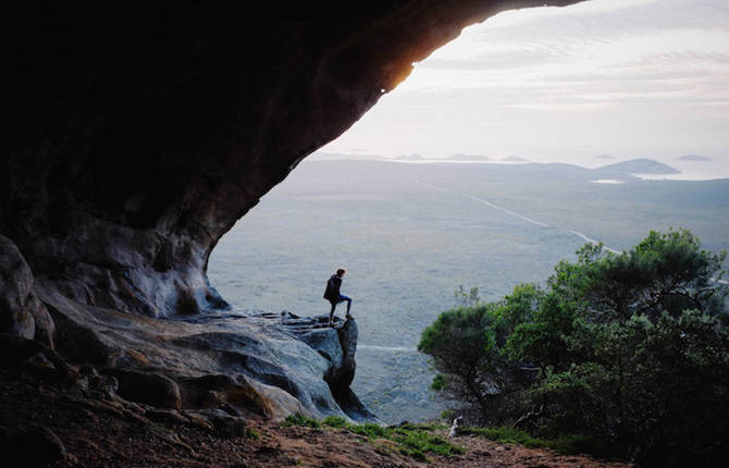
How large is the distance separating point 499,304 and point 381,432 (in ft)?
50.1

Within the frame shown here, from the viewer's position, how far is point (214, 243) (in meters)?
22.0

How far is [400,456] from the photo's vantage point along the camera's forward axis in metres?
9.02

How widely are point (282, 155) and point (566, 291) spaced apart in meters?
11.7

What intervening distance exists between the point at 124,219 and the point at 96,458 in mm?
13539

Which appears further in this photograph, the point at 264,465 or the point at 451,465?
the point at 451,465

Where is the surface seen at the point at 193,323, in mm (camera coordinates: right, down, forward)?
(-5521, 2892, 16547)

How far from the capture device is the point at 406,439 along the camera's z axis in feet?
34.8

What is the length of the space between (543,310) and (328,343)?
285 inches

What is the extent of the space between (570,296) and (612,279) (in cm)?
151

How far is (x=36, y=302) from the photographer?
8.44 meters

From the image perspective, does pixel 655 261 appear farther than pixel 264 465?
Yes

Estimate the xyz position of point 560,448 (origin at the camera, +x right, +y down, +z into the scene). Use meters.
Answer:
(4.61, 5.04, 12.05)

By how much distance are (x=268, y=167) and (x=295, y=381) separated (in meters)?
9.22

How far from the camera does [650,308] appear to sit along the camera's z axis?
1780cm

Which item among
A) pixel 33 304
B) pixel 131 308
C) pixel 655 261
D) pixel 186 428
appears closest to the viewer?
pixel 186 428

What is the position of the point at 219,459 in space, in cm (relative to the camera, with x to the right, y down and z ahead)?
(-172, 268, 610)

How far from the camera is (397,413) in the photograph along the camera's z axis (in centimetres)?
4438

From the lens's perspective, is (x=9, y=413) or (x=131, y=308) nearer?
(x=9, y=413)

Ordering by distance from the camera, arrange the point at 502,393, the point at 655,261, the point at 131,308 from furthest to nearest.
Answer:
the point at 502,393, the point at 655,261, the point at 131,308

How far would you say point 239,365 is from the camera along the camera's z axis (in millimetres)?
12562

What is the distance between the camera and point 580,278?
61.5ft

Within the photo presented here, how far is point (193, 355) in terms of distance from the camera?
38.3 feet
